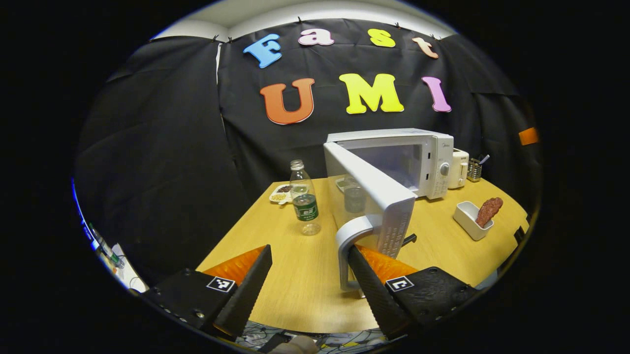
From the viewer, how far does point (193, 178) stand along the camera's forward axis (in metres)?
0.595

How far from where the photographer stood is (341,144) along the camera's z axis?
38.2 cm

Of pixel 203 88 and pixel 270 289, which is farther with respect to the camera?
pixel 203 88

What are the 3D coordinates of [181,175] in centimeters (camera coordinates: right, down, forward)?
(-61.0, -2.3, 53.8)

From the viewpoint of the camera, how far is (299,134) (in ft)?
2.560

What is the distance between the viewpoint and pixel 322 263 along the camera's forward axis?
0.936 ft

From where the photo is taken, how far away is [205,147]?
0.641 m

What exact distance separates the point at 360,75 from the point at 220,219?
3.854ft

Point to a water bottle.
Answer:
[303,203]

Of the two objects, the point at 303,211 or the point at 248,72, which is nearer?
the point at 303,211

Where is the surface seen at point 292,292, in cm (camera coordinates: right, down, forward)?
(-3.9, 23.7, 21.7)

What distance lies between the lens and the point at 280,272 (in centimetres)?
26.9

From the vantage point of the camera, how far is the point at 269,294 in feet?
0.696

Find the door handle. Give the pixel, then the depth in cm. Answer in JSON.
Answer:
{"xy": [343, 239], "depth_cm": 12.9}

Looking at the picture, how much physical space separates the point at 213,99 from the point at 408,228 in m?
1.059

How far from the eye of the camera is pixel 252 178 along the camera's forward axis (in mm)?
864

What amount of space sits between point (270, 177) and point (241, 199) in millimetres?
229

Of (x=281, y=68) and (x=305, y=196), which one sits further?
(x=281, y=68)

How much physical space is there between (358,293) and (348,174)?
23.5 centimetres
